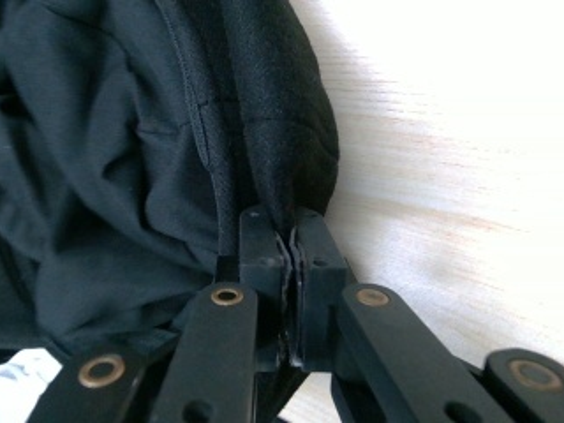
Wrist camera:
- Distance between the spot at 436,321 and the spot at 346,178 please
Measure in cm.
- Somewhere around 6.2 cm.
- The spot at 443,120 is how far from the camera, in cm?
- 13.4 cm.
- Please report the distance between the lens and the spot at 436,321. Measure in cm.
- The camera is 14.5 cm from the spot at 436,321.
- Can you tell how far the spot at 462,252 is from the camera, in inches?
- The depth is 5.4 in.
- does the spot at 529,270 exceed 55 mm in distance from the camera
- yep
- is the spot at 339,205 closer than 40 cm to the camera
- yep
